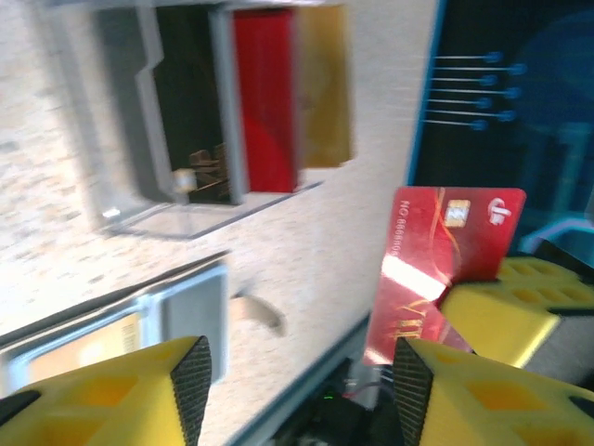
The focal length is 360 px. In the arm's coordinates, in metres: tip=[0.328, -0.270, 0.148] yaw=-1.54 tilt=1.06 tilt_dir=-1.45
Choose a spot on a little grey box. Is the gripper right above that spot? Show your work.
Little grey box: at (187, 111)
Where the gripper would land: (36, 243)
Error right in the picture ~ 0.056 m
Error up in the picture ~ 0.052 m
Picture right, in the arm's axes = (cos(yaw), sin(yaw)) = (cos(-1.54), sin(-1.54)) = (0.031, -1.000)
Picture up, in the arm's axes = (-sin(yaw), cos(yaw)) = (1.000, 0.031)
Move = error right * picture right + error up * picture up = 0.056 * (0.031, -1.000) + 0.052 * (1.000, 0.031) = (0.054, -0.054) m
New position = tip + move = (0.328, -0.270) + (0.054, -0.054) = (0.382, -0.324) m
Length of the move = sqrt(0.054**2 + (-0.054)**2) = 0.076 m
Lined up (within 0.02 m)? 0.076 >= 0.02, so no
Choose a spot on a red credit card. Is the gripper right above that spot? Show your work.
Red credit card: at (445, 265)
Where the gripper would land: (36, 243)
Error right in the picture ~ 0.078 m
Error up in the picture ~ -0.005 m
Picture right, in the arm's axes = (cos(yaw), sin(yaw)) = (cos(-1.54), sin(-1.54)) = (0.031, -1.000)
Picture up, in the arm's axes = (-sin(yaw), cos(yaw)) = (1.000, 0.031)
Move = error right * picture right + error up * picture up = 0.078 * (0.031, -1.000) + (-0.005) * (1.000, 0.031) = (-0.003, -0.078) m
New position = tip + move = (0.328, -0.270) + (-0.003, -0.078) = (0.325, -0.348) m
Length of the move = sqrt((-0.003)**2 + (-0.078)**2) = 0.078 m
Lined up (within 0.02 m)? 0.078 >= 0.02, so no
